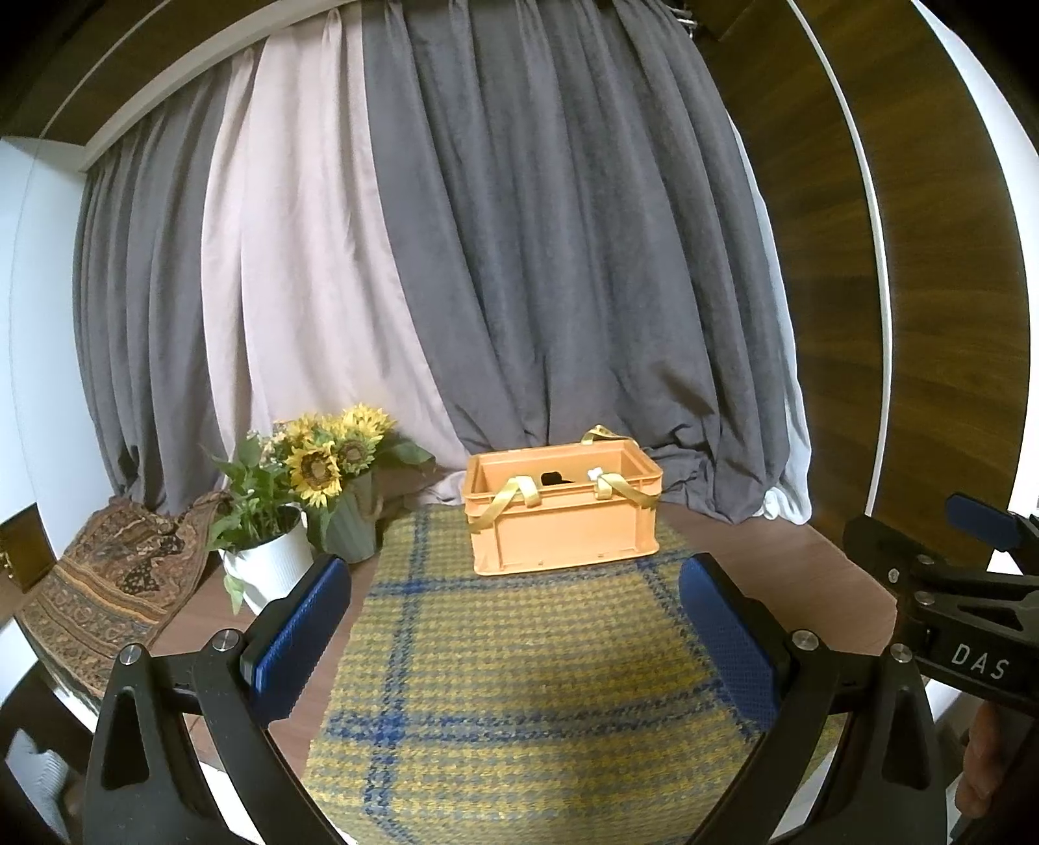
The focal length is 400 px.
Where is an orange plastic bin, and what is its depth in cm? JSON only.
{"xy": [525, 523], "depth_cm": 56.2}
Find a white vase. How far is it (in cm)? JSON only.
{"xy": [272, 567], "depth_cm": 43.0}
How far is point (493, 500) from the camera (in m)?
0.535
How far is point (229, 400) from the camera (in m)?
0.698
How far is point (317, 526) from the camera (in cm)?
54.7
